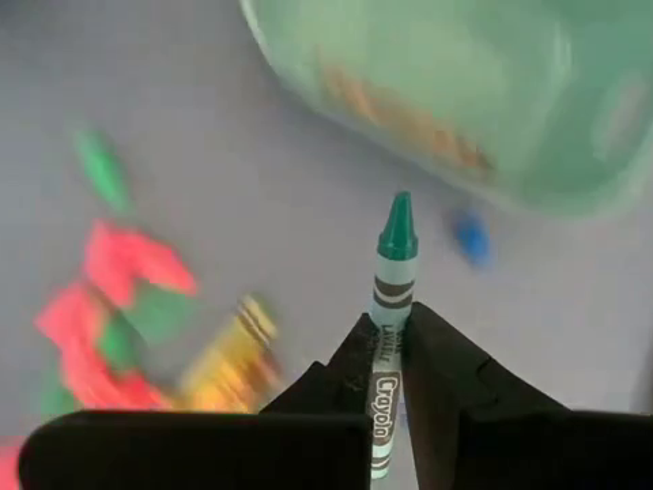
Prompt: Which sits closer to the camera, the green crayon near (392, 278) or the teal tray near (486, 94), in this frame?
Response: The green crayon

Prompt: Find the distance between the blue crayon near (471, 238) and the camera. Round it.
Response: About 8 inches

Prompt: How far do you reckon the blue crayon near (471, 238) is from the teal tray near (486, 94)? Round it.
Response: About 3 inches

